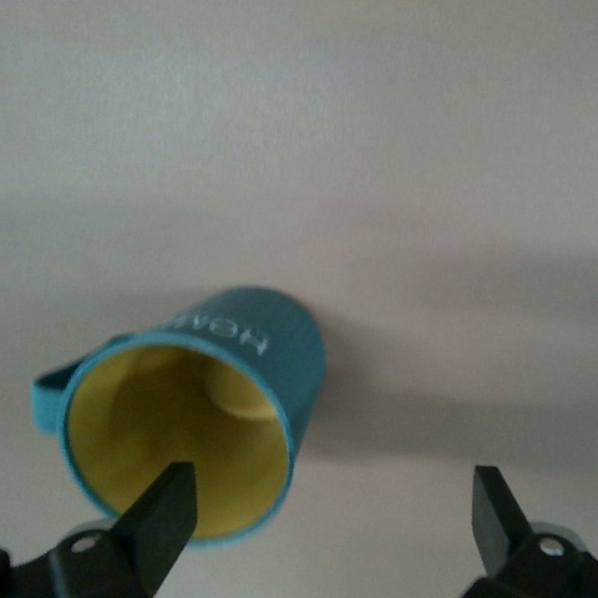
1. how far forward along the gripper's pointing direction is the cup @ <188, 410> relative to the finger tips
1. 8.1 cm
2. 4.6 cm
1.
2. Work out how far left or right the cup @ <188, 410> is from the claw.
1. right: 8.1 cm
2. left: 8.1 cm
2.
